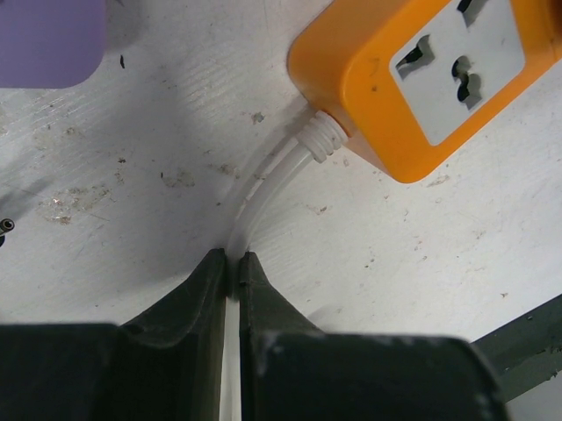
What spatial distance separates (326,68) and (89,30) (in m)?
0.058

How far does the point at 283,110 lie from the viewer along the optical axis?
0.417 ft

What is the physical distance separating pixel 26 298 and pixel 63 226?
3.4 cm

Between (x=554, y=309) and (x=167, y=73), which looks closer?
(x=167, y=73)

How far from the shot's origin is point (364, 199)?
163 millimetres

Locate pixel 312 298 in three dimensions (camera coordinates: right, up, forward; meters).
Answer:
(0.015, -0.042, 0.184)

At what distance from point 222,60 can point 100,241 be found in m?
0.073

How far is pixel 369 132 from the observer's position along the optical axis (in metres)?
0.105

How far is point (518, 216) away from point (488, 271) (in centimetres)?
3.8

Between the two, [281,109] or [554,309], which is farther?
[554,309]

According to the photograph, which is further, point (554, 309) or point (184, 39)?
point (554, 309)

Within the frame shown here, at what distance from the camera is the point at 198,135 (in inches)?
4.74

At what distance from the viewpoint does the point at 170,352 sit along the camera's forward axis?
0.144ft

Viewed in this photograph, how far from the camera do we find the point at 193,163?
125 millimetres

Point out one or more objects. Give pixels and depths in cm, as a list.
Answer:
- desk [448, 246]: 20.2 cm

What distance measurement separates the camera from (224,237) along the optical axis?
14.6 centimetres

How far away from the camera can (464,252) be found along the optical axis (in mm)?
210

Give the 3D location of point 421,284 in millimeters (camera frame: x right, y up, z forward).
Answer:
(75, -40, 212)
